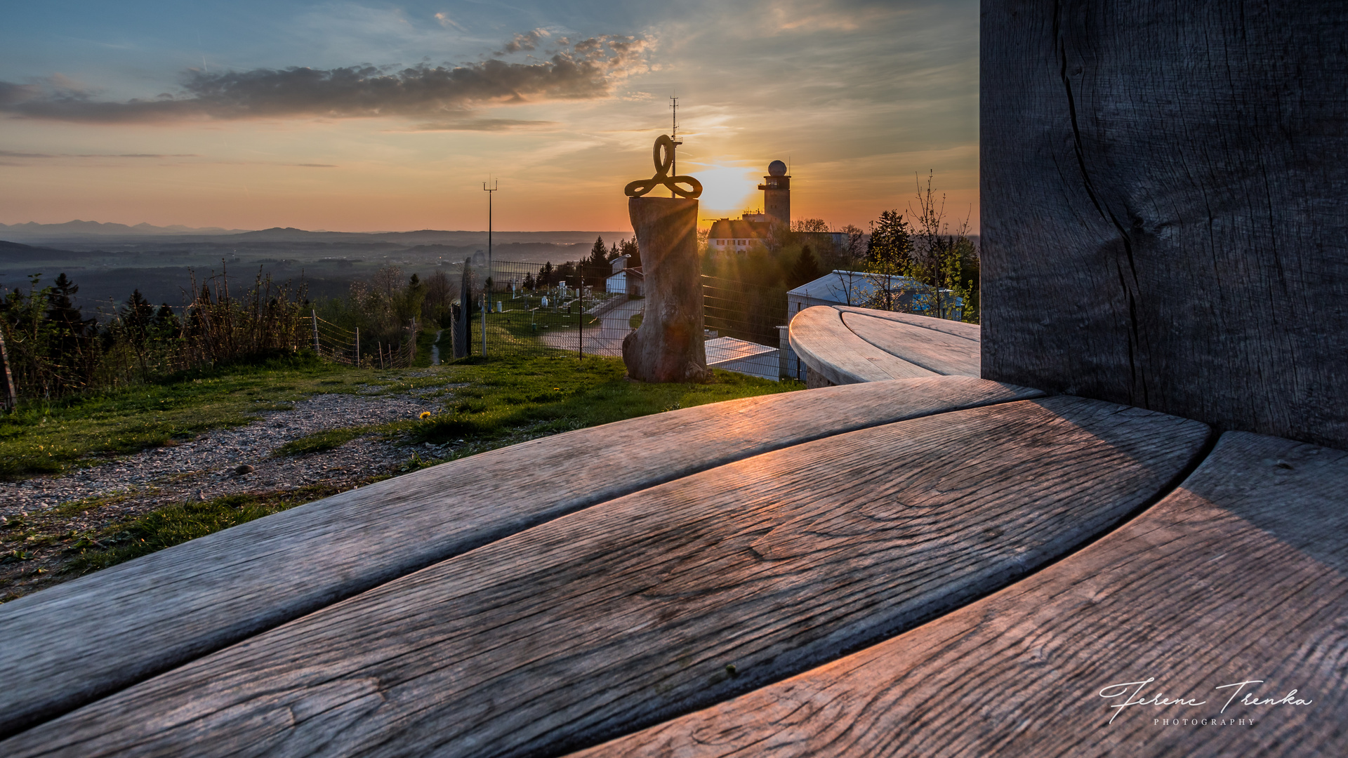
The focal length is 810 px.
The wooden bench seen at x=880, y=345 appears at a camera distance of 4.0 metres.
